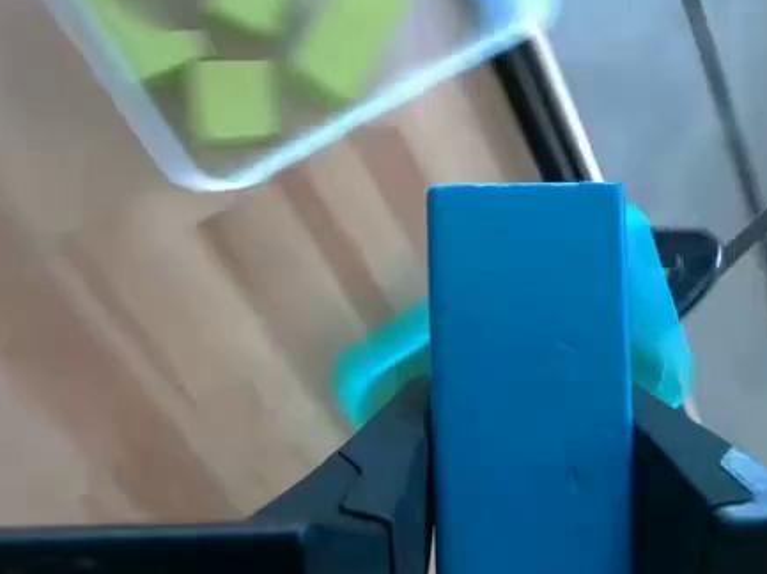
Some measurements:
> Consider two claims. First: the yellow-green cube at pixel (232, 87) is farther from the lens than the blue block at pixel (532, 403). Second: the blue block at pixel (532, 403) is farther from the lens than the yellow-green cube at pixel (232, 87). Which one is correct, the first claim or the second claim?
The first claim
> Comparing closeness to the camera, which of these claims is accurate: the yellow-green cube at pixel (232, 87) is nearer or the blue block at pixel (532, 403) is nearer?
The blue block is nearer
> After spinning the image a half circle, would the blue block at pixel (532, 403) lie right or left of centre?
Left
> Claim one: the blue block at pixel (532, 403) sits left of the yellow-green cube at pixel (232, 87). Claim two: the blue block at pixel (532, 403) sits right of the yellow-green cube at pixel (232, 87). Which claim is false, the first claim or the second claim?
The first claim
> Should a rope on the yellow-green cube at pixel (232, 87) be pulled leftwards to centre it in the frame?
No
